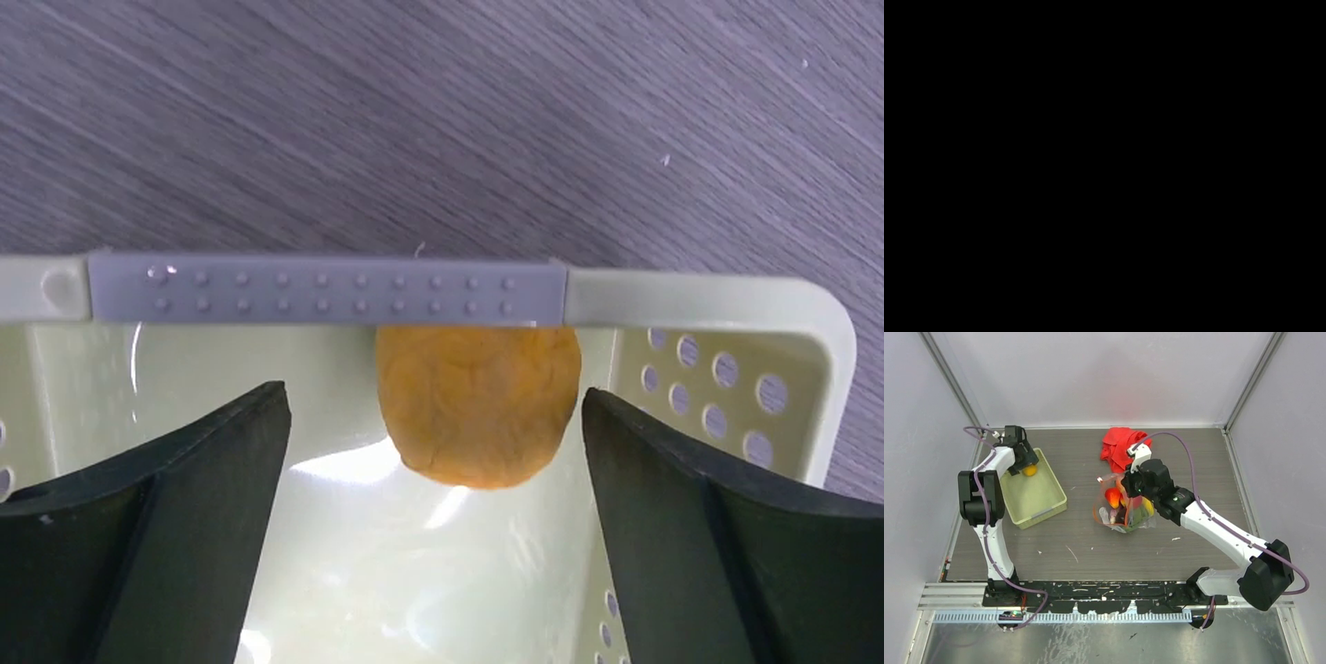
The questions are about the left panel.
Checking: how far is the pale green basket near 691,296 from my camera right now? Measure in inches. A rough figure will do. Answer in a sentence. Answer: The depth of the pale green basket near 691,296 is 4 in.
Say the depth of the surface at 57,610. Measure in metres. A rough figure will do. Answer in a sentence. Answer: From where the picture was taken, the surface at 57,610 is about 0.06 m away.
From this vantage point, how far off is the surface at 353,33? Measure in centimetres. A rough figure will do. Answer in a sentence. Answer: The surface at 353,33 is at a depth of 15 cm.
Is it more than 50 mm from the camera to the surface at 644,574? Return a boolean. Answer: true
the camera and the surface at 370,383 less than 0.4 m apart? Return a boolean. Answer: true
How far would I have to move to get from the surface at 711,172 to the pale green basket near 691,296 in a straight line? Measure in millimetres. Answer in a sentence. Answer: The vector from the surface at 711,172 to the pale green basket near 691,296 has a length of 103 mm.
